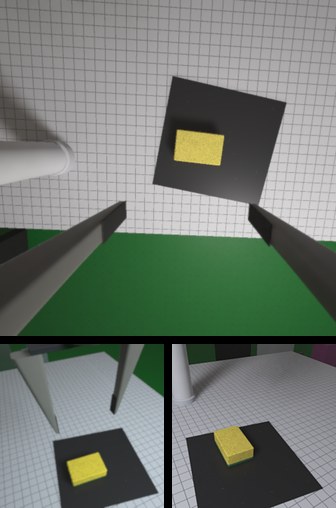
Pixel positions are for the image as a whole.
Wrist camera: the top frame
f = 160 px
The up/down move of the end effector in its own frame that lines it up with the sponge is 4.9 cm up.
Depth-wise, along the approach, the sponge lies in front of the fingers by 26.0 cm.
Relative to the end effector, the sponge falls on the right.
